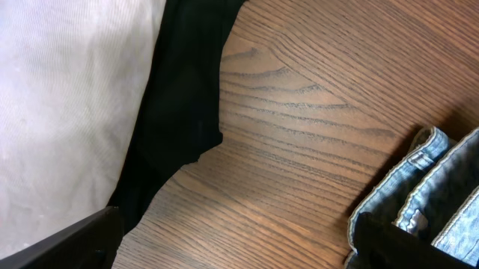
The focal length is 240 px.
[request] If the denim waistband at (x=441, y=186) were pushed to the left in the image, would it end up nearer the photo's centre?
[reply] yes
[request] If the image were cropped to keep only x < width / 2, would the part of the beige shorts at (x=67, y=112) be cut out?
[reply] no
